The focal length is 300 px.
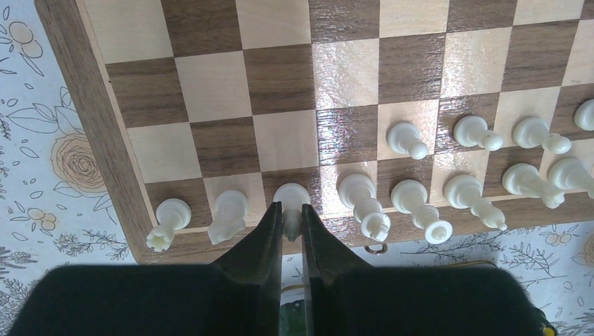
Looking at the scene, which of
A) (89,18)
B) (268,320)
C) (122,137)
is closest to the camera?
(268,320)

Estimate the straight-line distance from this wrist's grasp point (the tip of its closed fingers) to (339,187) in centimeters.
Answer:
3.0

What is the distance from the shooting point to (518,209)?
0.581 ft

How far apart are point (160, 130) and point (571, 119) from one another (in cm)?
20.9

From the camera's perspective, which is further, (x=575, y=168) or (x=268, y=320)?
(x=575, y=168)

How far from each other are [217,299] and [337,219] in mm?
137

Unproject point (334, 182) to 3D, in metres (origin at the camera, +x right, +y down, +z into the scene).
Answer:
(0.019, 0.006, 0.163)

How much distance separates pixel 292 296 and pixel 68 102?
0.184 meters

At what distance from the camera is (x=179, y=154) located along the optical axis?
0.496ft

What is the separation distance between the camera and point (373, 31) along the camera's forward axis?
133 millimetres

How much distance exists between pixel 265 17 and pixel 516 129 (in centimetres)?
13.7

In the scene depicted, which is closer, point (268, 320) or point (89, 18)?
point (268, 320)

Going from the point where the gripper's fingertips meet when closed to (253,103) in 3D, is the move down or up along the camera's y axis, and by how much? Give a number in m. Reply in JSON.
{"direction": "up", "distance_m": 0.051}

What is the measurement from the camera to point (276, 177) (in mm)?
159

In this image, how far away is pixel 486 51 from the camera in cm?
13.9

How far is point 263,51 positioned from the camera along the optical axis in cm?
13.4

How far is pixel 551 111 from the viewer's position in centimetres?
15.3

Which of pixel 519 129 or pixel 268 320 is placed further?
pixel 519 129

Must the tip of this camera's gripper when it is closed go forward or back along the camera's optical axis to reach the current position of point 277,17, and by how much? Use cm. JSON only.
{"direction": "back", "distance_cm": 2.1}

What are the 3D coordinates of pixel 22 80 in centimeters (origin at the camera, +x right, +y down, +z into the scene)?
(-14.5, -4.8, 15.7)

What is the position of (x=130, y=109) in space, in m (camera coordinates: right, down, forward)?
(-0.079, -0.029, 0.141)

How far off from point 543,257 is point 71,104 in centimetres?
33.3

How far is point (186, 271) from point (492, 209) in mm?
150

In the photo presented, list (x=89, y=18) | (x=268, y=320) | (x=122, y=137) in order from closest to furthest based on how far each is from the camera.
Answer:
1. (x=268, y=320)
2. (x=89, y=18)
3. (x=122, y=137)

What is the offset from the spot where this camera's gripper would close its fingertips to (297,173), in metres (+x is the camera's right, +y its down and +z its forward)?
(0.001, -0.018, 0.010)

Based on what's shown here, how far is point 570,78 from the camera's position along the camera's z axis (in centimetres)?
14.6

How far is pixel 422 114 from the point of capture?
150 millimetres
